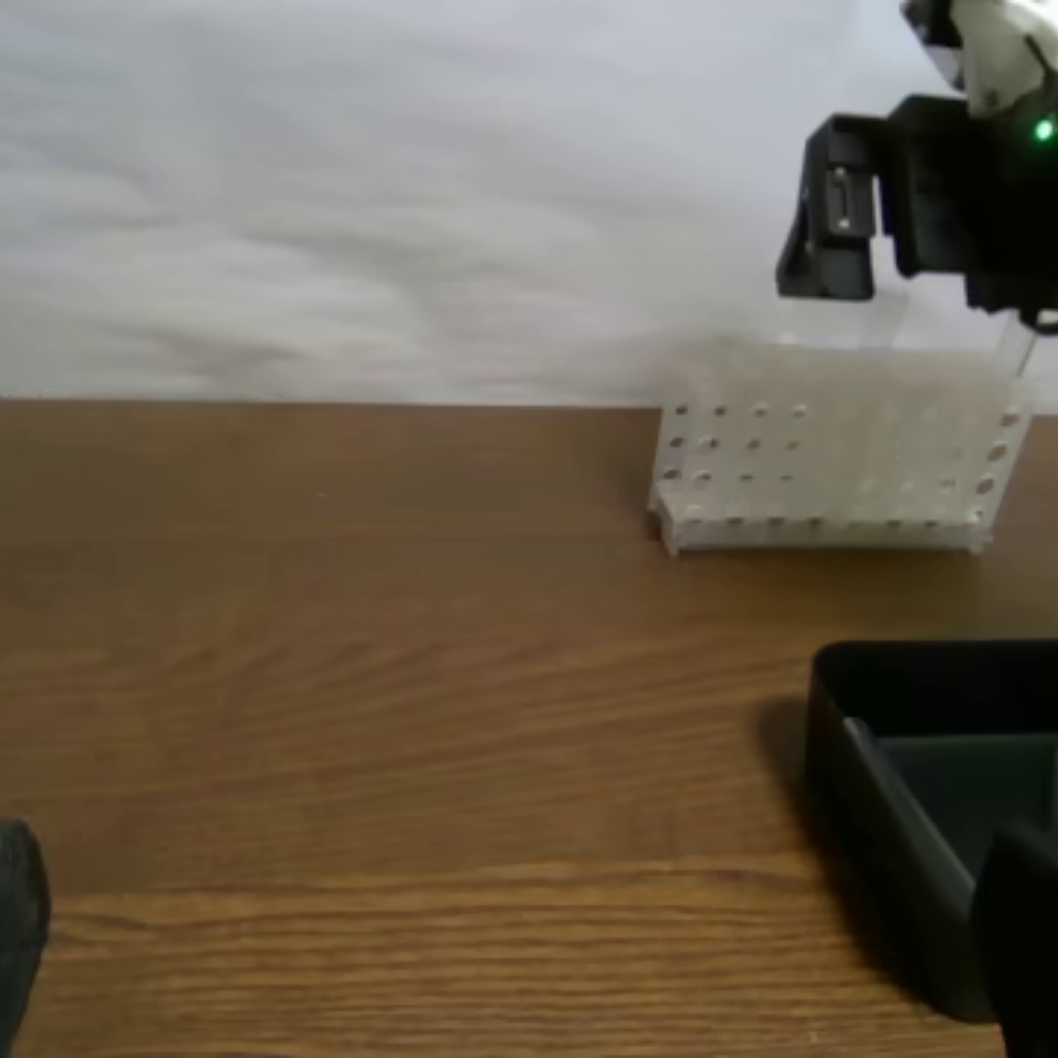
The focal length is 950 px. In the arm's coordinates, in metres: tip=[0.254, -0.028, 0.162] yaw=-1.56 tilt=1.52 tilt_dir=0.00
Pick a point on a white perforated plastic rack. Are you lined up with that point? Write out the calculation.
White perforated plastic rack: pixel (833, 445)
Spot straight below the gripper: below the picture
Error right in the picture ~ 0.162 m
Error up in the picture ~ 0.373 m
Picture right, in the arm's axes = (cos(yaw), sin(yaw)) = (cos(-1.56), sin(-1.56)) = (0.011, -1.000)
Picture up, in the arm's axes = (-sin(yaw), cos(yaw)) = (1.000, 0.011)
Move = error right * picture right + error up * picture up = 0.162 * (0.011, -1.000) + 0.373 * (1.000, 0.011) = (0.375, -0.158) m
New position = tip + move = (0.254, -0.028) + (0.375, -0.158) = (0.629, -0.186) m
Length of the move = sqrt(0.375**2 + (-0.158)**2) = 0.407 m
Lined up (within 0.02 m)? 0.407 >= 0.02, so no
